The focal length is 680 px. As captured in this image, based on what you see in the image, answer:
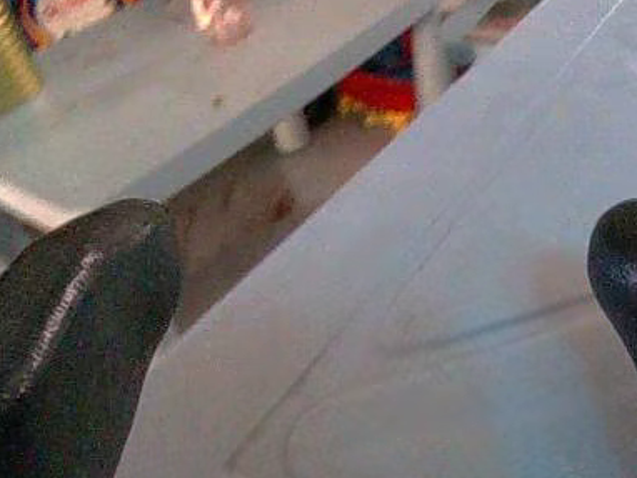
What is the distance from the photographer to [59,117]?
2.926ft

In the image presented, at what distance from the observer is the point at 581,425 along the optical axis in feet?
0.327

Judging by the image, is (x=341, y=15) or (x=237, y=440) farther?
(x=341, y=15)

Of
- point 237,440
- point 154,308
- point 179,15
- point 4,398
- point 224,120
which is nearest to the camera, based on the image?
point 4,398

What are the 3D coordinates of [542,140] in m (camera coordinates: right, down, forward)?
(0.053, -0.023, 0.157)

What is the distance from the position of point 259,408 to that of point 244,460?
0.037ft

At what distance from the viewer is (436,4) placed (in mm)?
1022

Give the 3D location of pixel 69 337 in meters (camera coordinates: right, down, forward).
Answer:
(-0.025, 0.010, 0.070)

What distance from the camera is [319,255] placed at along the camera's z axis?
0.438 ft

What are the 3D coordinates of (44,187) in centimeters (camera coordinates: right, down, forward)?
(-30.8, -5.8, 77.1)

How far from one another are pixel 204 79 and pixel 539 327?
0.819 m

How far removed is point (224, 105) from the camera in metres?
0.826

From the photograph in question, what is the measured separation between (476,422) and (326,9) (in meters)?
0.954

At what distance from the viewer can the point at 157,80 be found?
0.908m

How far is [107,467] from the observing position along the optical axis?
79 millimetres

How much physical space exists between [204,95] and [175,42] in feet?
0.594

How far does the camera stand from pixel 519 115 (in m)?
0.167

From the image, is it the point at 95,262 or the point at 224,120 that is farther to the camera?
the point at 224,120

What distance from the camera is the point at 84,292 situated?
73 mm

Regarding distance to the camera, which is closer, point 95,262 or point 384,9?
point 95,262

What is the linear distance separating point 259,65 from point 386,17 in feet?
0.656

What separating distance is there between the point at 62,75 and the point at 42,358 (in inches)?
39.58

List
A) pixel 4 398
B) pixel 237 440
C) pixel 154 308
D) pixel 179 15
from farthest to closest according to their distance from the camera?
pixel 179 15, pixel 237 440, pixel 154 308, pixel 4 398
